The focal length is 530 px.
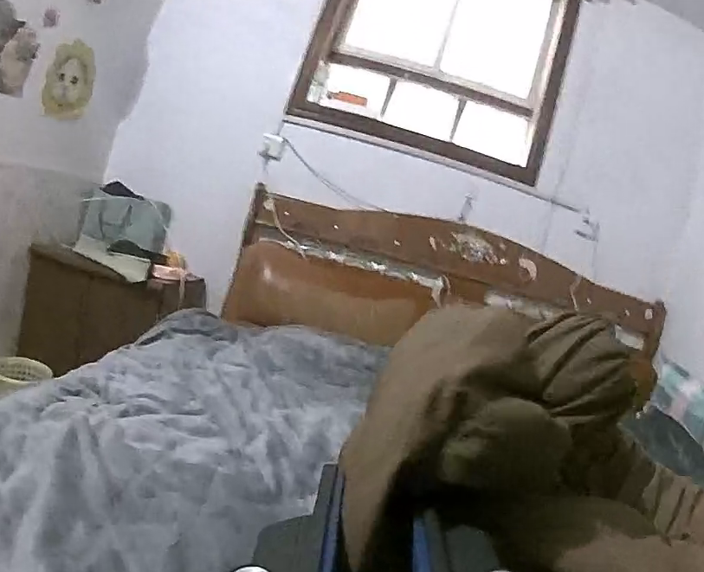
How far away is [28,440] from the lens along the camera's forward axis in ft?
2.044

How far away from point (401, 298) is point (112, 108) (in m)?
1.466

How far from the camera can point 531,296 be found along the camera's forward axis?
2.065 meters

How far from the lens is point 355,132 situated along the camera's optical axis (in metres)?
2.152

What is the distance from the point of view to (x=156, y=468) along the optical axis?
66.0 cm

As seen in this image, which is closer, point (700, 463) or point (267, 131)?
point (700, 463)

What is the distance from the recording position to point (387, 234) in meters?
2.123

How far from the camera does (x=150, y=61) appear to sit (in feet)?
7.041

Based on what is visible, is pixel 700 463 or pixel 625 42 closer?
pixel 700 463

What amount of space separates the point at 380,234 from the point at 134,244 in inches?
38.39

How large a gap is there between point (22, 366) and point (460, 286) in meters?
1.710

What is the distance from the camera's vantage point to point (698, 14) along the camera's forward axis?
1.897m

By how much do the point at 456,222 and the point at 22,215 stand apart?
166.9cm

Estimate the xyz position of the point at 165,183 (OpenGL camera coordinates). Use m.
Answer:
(-0.792, 0.454, -2.159)

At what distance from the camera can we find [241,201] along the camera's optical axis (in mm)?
2155

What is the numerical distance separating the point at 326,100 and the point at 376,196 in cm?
49.0

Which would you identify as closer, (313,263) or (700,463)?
(700,463)

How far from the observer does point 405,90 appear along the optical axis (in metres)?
2.228

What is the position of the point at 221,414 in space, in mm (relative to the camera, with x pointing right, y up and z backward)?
(-250, -239, -970)

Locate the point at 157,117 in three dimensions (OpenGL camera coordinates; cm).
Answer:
(-85.0, 75.6, -215.4)

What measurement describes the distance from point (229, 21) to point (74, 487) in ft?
7.053
